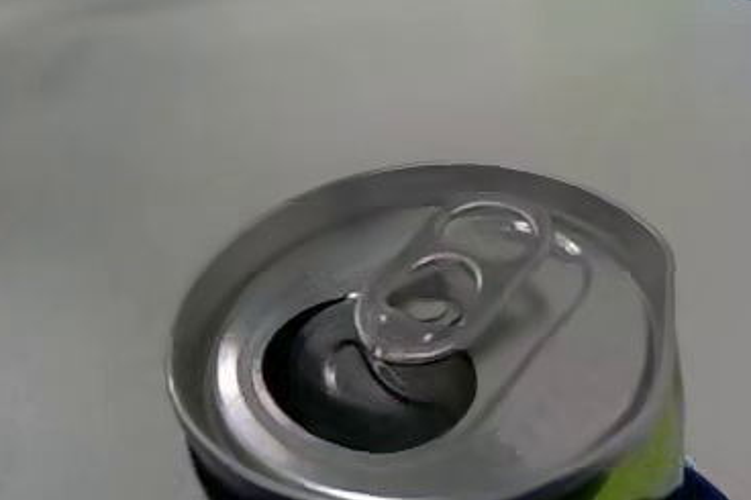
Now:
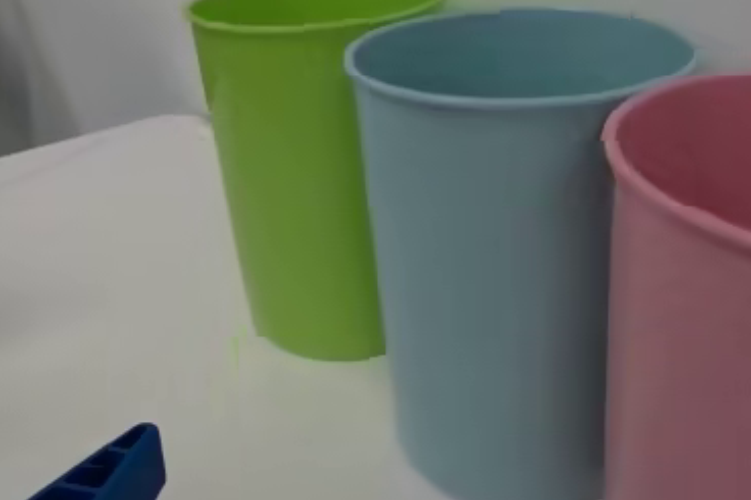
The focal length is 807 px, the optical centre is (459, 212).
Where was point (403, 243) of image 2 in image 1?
out of view
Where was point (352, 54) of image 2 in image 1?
out of view
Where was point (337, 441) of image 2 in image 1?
out of view
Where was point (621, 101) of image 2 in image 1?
out of view
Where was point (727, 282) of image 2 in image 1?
out of view
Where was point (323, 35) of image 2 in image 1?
out of view
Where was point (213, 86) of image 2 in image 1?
out of view
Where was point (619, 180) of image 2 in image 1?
out of view
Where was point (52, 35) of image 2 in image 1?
out of view
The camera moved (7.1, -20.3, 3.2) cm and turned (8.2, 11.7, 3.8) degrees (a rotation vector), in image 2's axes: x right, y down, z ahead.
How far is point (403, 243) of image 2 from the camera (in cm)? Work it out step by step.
Same point in image 1: out of view, so can't triangulate
Depth ≈ 36.4 cm
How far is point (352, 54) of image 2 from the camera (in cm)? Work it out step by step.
Same point in image 1: out of view, so can't triangulate
Depth ≈ 37.6 cm
